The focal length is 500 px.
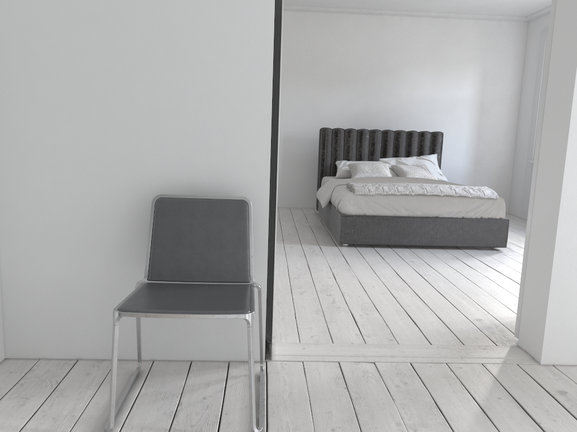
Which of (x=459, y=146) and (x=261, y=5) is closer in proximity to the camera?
(x=261, y=5)

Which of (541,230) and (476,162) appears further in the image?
(476,162)

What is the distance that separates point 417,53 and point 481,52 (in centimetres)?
92

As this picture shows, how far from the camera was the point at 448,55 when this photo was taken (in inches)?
278

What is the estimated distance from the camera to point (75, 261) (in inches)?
88.4

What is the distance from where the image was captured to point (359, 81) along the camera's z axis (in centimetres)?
706

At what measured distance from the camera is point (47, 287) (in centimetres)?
226

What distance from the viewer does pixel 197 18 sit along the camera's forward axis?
2103mm

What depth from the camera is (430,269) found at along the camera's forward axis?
4.12 m

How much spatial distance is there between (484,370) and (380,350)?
0.49 m

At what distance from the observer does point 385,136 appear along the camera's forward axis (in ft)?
22.0

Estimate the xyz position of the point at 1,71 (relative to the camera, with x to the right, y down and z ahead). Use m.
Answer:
(-1.21, -0.60, 2.10)

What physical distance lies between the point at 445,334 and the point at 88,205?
1.96 m

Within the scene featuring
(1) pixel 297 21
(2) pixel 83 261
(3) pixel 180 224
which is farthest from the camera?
(1) pixel 297 21

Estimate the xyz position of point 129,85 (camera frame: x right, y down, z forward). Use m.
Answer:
(-0.68, -0.55, 2.13)

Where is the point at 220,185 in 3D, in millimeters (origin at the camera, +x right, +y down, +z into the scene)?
(-302, -129, 2220)

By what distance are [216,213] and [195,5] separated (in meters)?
0.88

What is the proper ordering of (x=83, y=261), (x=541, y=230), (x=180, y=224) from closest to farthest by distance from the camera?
(x=180, y=224)
(x=83, y=261)
(x=541, y=230)

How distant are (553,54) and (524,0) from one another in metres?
4.54

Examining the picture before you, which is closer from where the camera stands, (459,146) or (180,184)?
(180,184)

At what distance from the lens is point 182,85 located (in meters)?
2.14

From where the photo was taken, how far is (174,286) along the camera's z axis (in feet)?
6.57

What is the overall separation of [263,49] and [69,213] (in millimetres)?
1113
